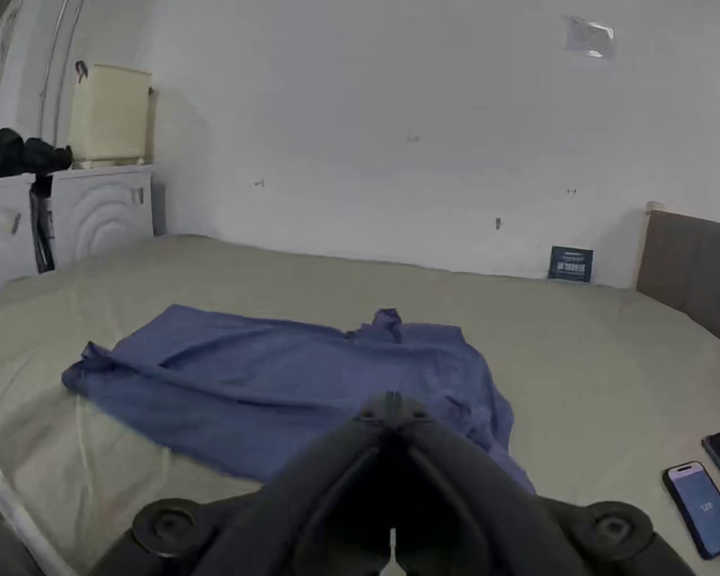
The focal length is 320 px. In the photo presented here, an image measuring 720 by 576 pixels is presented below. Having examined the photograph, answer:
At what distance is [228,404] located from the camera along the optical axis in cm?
40.2

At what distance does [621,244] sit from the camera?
0.953 meters

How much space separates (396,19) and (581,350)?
4.130 ft

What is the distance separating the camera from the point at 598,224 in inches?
37.96

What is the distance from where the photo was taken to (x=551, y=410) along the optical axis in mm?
390

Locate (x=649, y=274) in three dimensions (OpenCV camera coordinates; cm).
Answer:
(98.9, -1.8, 79.9)

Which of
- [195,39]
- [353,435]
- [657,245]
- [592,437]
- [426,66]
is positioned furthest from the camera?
[195,39]

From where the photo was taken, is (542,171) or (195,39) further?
(195,39)

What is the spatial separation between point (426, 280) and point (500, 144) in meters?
0.566

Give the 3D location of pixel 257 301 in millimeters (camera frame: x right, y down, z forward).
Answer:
(-242, 35, 739)

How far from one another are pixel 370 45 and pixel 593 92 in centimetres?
87.7

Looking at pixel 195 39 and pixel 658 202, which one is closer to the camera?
pixel 658 202

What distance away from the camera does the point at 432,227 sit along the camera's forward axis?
1.146 m

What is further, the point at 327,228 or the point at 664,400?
the point at 327,228

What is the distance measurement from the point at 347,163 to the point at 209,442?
1.061 m

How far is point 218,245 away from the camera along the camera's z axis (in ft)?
4.157

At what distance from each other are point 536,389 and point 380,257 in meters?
0.865

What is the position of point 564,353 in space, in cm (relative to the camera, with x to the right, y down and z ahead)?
(39.0, 13.7, 53.1)

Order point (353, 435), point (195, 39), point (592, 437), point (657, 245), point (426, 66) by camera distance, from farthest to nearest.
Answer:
point (195, 39), point (426, 66), point (657, 245), point (592, 437), point (353, 435)

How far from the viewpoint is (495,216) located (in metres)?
1.072

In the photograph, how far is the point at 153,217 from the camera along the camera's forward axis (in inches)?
59.79

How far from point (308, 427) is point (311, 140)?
109.6 cm

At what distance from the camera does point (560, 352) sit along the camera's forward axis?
0.535 meters
